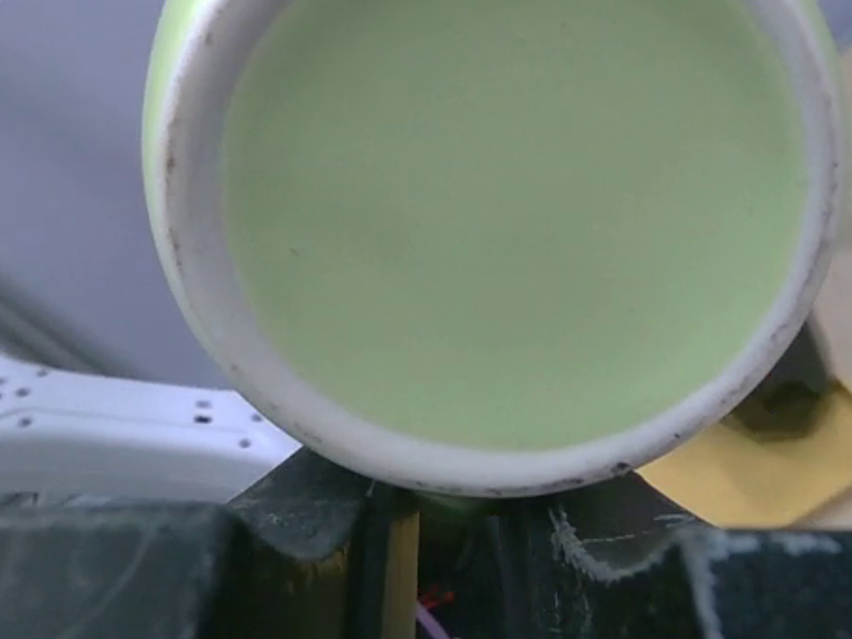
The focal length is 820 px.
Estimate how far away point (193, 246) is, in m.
0.072
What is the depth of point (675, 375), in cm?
7.9
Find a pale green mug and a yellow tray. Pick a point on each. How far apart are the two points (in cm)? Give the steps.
Pale green mug: at (495, 163), depth ≈ 7.2 cm
Yellow tray: at (745, 481), depth ≈ 48.0 cm
Gap across the image ≈ 20.8 cm
Depth gap = 48.0 - 7.2 = 40.8 cm
Total distance = √(gap across the image² + depth gap²) = √(20.8² + 40.8²) = 45.8 cm
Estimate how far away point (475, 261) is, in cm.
7.5
